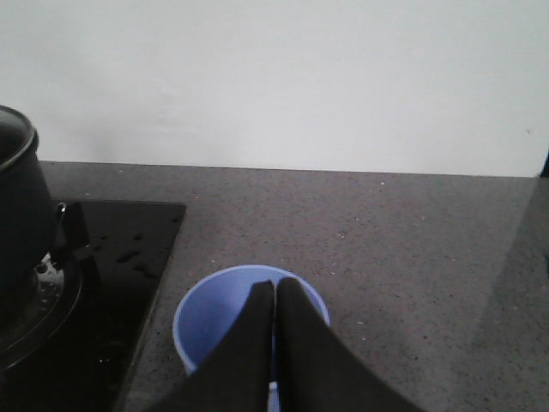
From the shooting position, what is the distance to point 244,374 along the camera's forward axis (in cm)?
6.5

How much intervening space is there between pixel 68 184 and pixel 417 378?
44.8 centimetres

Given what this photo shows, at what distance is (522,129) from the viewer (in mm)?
552

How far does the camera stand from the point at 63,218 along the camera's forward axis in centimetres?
38.5

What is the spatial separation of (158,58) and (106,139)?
0.443 ft

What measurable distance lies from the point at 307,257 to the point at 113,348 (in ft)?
0.659

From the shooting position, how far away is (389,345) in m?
0.354

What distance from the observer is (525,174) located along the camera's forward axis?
590 millimetres

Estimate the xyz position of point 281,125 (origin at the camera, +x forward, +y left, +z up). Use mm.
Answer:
(550, -13, 91)

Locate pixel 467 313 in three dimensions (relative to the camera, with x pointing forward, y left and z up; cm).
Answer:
(38.7, -17.7, -10.7)

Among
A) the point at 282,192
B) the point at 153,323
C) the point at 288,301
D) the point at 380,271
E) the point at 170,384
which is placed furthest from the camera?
the point at 282,192

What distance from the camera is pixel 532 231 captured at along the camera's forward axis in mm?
493

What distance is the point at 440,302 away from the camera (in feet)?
1.301

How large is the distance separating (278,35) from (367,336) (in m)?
0.339

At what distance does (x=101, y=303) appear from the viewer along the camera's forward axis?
369 mm

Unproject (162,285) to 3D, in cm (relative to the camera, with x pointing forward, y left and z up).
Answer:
(39.8, 10.3, -8.4)

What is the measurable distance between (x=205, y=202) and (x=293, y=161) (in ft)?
0.463

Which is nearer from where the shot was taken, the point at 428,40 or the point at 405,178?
the point at 428,40

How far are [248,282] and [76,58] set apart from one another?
38.5 centimetres

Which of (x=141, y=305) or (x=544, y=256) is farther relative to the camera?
(x=544, y=256)

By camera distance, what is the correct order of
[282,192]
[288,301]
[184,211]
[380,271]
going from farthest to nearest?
[282,192]
[184,211]
[380,271]
[288,301]

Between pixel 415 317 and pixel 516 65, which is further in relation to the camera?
pixel 516 65

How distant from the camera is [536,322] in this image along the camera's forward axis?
38.2 centimetres
